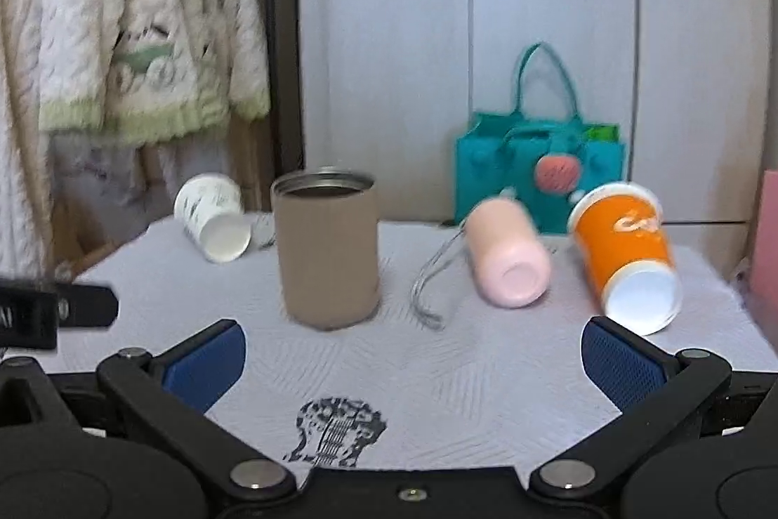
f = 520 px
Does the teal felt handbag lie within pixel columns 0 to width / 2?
no
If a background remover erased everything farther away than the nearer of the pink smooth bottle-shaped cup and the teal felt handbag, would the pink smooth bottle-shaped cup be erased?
no
